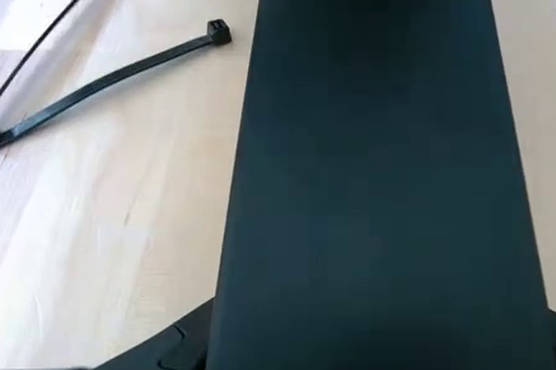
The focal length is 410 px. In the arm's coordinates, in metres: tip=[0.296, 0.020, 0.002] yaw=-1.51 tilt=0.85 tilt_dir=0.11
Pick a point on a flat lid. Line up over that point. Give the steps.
Flat lid: pixel (374, 183)
Spot straight below the gripper: (369, 296)
Offset right in the picture ≈ 0.000 m
Offset up in the picture ≈ 0.006 m
Picture right, in the arm's axes = (cos(yaw), sin(yaw)) = (cos(-1.51), sin(-1.51)) = (0.061, -0.998)
Picture up, in the arm's axes = (-sin(yaw), cos(yaw)) = (0.998, 0.061)
Move = offset right × picture right + offset up × picture up = 0.000 × (0.061, -0.998) + 0.006 × (0.998, 0.061) = (0.006, 0.000) m
Goal = tip + move = (0.296, 0.020) + (0.006, 0.000) = (0.302, 0.020) m
Length of the move = √(0.006² + 0.000²) = 0.006 m
Lined up to begin with (within 0.02 m)? 0.006 < 0.02, so yes
